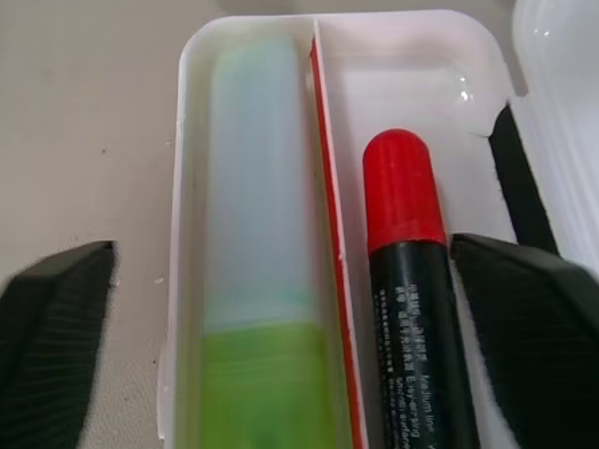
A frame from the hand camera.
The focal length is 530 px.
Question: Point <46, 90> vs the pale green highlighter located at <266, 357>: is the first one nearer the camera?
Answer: No.

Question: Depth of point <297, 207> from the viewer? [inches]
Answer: 4.7 in.

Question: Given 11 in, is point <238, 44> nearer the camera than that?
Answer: Yes.

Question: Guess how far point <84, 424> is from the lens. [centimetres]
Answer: 8.6 cm.

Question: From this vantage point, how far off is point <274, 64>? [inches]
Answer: 5.4 in.

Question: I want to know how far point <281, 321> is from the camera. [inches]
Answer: 4.3 in.

